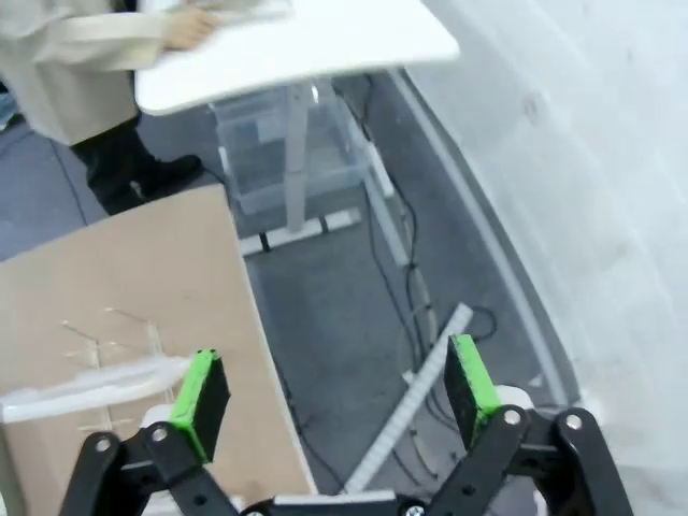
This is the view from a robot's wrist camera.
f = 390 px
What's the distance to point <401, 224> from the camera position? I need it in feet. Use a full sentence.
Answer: As far as I can tell, point <401, 224> is 5.0 feet from the camera.
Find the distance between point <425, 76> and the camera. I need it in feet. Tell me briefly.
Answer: Measured from the camera, point <425, 76> is 5.5 feet away.
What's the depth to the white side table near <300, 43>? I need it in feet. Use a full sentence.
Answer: From where the picture was taken, the white side table near <300, 43> is about 2.0 feet away.
